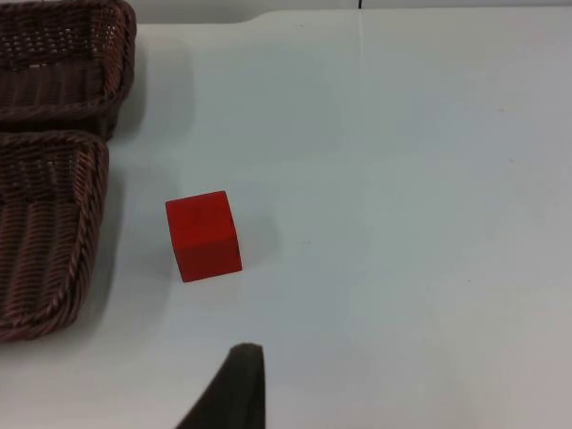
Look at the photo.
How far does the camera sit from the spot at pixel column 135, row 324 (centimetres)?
43.9 cm
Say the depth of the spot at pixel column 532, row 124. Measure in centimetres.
57.8 cm
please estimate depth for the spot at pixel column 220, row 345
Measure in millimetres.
425 mm
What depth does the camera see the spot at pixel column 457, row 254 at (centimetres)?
47.5 cm
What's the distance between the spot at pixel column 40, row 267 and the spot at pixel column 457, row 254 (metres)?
0.336 m
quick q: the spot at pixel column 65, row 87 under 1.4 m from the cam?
yes
